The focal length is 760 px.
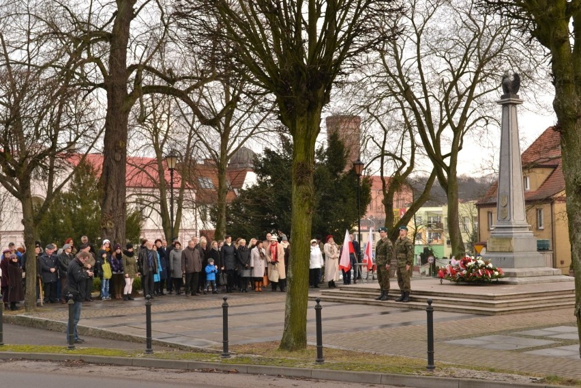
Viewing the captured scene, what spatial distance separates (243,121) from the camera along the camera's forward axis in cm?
3597

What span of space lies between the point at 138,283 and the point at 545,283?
1341 cm

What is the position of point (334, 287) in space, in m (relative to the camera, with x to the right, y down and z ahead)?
(1.62, 3.43, 28.06)

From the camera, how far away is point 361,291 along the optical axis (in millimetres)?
23094

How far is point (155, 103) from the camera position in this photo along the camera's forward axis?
34.8 meters

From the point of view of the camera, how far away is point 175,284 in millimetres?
25953

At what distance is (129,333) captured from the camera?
51.1 ft

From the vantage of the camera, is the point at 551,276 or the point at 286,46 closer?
the point at 286,46

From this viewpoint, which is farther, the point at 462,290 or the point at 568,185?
the point at 462,290

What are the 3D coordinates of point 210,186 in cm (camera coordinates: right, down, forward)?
(-615, -55, 5847)

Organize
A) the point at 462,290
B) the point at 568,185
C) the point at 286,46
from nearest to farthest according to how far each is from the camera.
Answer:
1. the point at 568,185
2. the point at 286,46
3. the point at 462,290

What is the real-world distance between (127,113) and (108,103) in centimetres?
72

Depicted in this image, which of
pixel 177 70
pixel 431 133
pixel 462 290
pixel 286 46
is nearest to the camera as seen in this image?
pixel 286 46

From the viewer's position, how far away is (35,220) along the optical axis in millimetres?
20453

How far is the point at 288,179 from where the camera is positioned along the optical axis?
38625 mm

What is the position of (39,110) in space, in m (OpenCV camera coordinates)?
(-6.39, -2.13, 19.41)

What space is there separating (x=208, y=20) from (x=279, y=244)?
13.6 meters

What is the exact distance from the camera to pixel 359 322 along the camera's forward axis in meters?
17.4

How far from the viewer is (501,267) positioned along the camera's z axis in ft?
79.0

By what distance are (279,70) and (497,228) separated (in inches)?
576

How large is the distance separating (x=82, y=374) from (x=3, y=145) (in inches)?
389

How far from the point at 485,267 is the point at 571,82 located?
1312 centimetres

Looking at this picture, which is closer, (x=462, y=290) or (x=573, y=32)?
(x=573, y=32)
